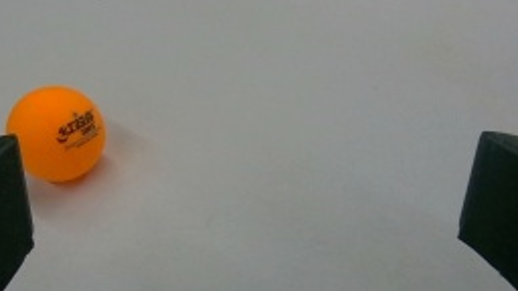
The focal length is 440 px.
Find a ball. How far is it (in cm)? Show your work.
Location: (55, 122)
Opposite edges: (36, 89), (80, 176)
Apparent size = sqrt((80 - 36)^2 + (176 - 89)^2) = 97 px
True size ≈ 4.1 cm
Depth = focal length * true size / apparent size = 440 * 4.1 / 97 = 18.6 cm
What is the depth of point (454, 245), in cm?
15.2
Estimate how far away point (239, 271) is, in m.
0.152
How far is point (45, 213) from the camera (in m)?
0.180
